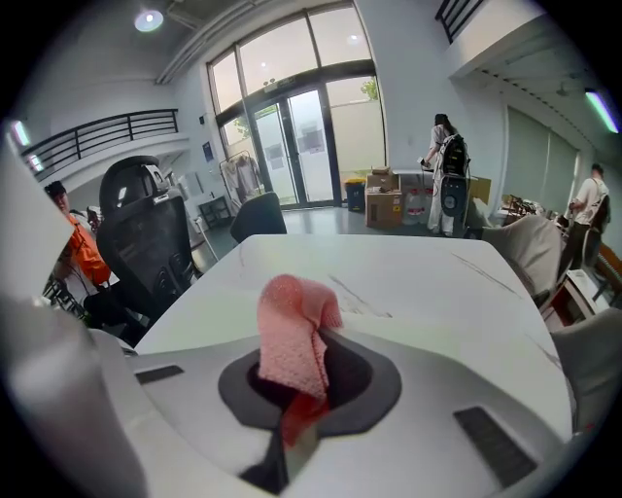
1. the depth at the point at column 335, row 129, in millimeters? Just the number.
2239
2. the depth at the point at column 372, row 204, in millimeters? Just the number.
1906
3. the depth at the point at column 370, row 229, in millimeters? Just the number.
2069
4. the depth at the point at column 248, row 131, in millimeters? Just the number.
2536
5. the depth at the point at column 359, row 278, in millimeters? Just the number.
242
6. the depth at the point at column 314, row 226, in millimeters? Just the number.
2490
